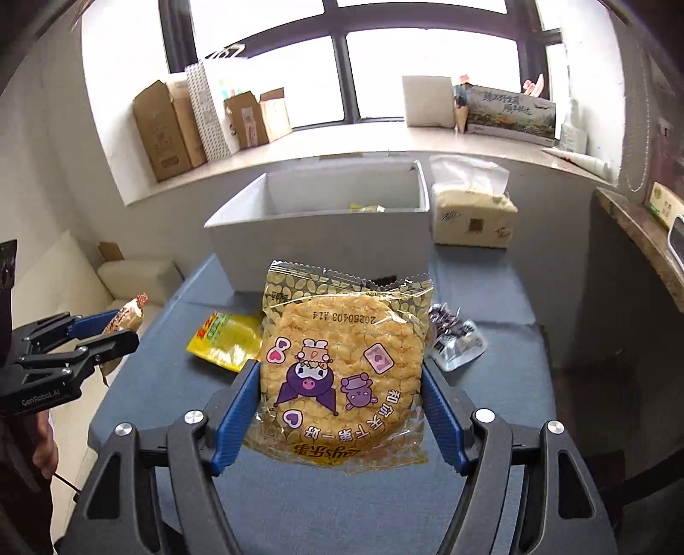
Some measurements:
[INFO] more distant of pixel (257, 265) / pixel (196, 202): pixel (196, 202)
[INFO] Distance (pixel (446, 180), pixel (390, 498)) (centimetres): 42.8
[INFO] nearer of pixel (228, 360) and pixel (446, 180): pixel (228, 360)
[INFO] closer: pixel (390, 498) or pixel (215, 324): pixel (390, 498)
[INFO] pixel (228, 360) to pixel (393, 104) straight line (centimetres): 102.8
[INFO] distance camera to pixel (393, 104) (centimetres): 80.6
